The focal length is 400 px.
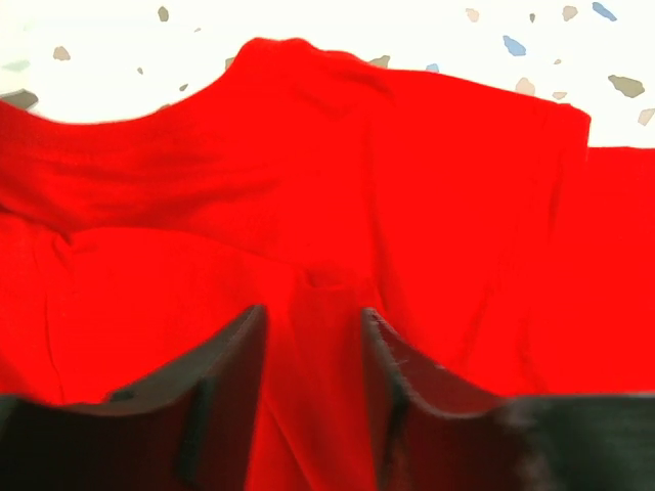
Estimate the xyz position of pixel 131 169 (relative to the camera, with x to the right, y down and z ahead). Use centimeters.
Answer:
(-9.8, -3.8, 19.1)

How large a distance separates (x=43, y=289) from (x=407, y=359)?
6.76 inches

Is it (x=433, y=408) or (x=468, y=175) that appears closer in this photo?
(x=433, y=408)

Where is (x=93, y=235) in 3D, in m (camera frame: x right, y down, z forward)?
(-0.111, -0.006, 0.183)

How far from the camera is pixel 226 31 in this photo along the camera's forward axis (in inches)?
8.54

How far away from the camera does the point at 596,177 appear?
205 mm

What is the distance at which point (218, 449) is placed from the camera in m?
0.08

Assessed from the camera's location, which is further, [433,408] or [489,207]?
[489,207]

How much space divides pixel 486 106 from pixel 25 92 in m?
0.24

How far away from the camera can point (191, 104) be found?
0.675ft

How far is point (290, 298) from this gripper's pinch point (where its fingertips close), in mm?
32

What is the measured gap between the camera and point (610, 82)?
0.22 metres

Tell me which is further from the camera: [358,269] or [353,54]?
[353,54]

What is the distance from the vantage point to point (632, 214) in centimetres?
20.3

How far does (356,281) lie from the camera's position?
183mm

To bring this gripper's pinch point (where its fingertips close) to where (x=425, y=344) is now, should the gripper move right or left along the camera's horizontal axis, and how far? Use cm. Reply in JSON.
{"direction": "right", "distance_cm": 5.2}

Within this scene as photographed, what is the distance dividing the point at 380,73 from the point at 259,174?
8.1cm

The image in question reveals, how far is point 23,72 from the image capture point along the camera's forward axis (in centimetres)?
21.0

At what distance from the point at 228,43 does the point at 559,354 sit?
235 millimetres

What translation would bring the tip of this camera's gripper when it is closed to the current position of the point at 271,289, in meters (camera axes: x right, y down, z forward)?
(-0.020, -0.006, 0.031)

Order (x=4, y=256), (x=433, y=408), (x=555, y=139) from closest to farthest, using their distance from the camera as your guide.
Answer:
(x=433, y=408)
(x=4, y=256)
(x=555, y=139)

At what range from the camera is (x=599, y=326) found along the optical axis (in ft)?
0.64

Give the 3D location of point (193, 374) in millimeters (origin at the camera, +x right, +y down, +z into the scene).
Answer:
(-29, 26, 83)

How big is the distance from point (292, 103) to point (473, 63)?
0.10m

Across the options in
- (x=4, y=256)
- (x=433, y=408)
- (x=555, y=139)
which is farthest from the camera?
(x=555, y=139)

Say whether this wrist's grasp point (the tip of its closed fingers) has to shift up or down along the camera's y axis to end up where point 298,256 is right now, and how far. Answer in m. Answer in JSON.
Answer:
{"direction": "up", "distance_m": 0.021}

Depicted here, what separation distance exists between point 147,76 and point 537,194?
0.21m
